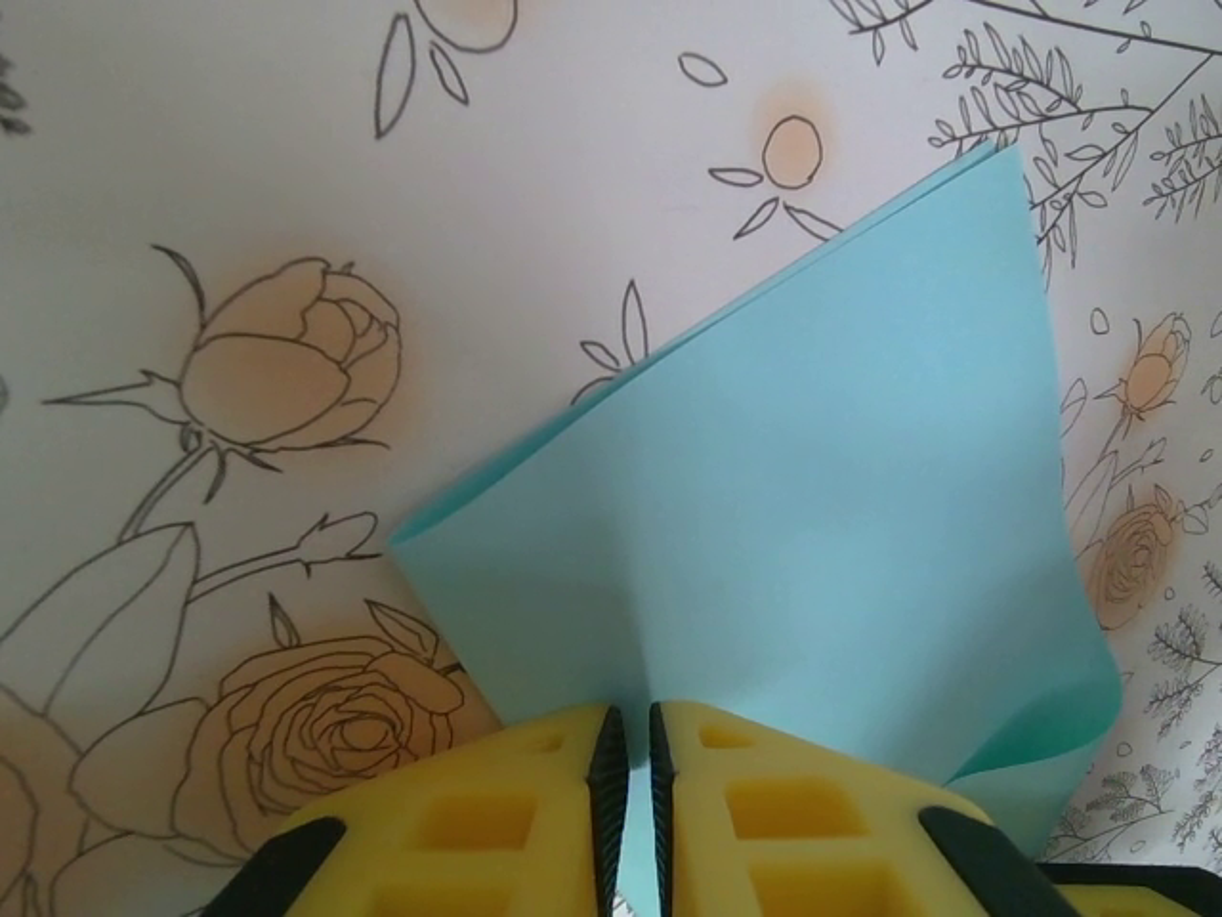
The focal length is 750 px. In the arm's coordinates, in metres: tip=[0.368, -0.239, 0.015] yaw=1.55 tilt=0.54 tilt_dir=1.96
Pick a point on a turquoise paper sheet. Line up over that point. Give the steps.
Turquoise paper sheet: pixel (795, 530)
Spot straight below the gripper: (631, 731)
Gap right in the picture ≈ 0.025 m
Gap up in the picture ≈ 0.023 m
Picture right, in the arm's axes = (cos(yaw), sin(yaw)) = (cos(1.55), sin(1.55)) = (0.021, 1.000)
Picture up, in the arm's axes = (-sin(yaw), cos(yaw)) = (-1.000, 0.021)
Move = gap right × picture right + gap up × picture up = 0.025 × (0.021, 1.000) + 0.023 × (-1.000, 0.021) = (-0.022, 0.025) m
Target = tip + move = (0.368, -0.239) + (-0.022, 0.025) = (0.346, -0.214) m
Length of the move = √((-0.022)² + 0.025²) = 0.033 m
Lined up before the move (within 0.02 m)? 0.033 ≥ 0.02, so no
